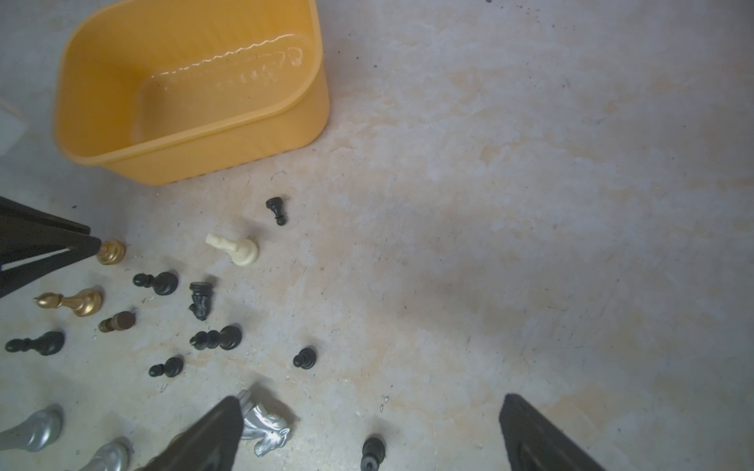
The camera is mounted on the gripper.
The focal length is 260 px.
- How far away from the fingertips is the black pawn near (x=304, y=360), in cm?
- around 12.9cm
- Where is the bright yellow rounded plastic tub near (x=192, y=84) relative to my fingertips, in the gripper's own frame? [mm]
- left: 208mm, then up: 107mm, then forward: 280mm
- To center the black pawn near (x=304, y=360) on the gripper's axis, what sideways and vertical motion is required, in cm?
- left: 5.4cm, then down: 8.0cm
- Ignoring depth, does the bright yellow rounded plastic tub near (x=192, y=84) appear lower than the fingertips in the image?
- no
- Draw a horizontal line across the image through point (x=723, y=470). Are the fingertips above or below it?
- above
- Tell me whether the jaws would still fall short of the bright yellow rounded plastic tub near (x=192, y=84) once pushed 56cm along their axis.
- no
